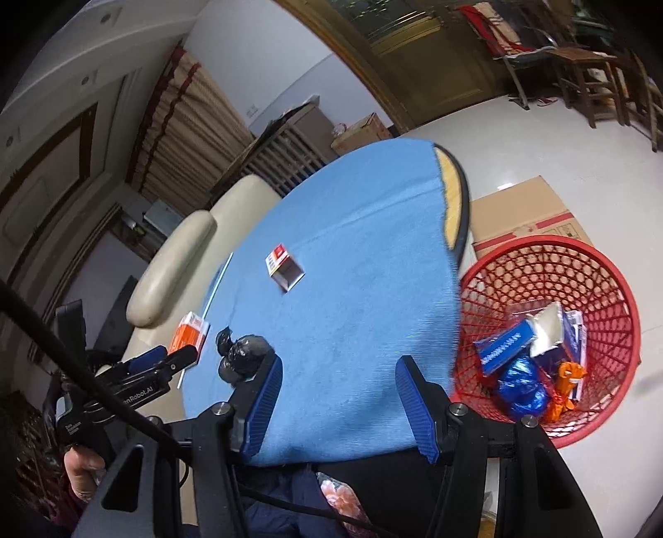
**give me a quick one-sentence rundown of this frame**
A fisheye view past black gripper jaws with blue pads shows a small box, a crumpled black item and an orange-and-white packet around a cloth-covered table, with a basket of assorted items on the floor beside it.

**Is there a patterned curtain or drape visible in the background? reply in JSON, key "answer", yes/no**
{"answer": "yes"}

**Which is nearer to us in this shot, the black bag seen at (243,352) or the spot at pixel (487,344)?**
the spot at pixel (487,344)

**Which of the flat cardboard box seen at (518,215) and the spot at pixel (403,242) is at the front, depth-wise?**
the spot at pixel (403,242)

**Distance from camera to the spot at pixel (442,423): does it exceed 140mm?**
nope

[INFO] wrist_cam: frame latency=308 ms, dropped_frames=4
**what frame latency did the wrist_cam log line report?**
308 ms

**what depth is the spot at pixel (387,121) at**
approx. 2244mm

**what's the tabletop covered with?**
a blue cloth

